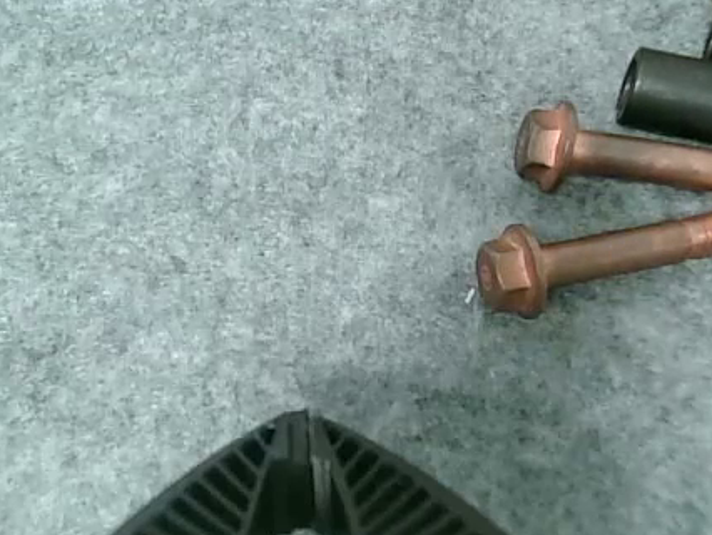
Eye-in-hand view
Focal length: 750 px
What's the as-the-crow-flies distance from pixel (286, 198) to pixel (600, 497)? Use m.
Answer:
0.097 metres.
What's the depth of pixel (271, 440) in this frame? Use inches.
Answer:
4.9 inches.
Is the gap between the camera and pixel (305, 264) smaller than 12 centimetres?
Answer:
No.
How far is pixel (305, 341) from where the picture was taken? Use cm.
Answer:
16.8 centimetres.
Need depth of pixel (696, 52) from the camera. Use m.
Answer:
0.196 metres.
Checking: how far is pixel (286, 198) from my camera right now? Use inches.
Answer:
7.1 inches.
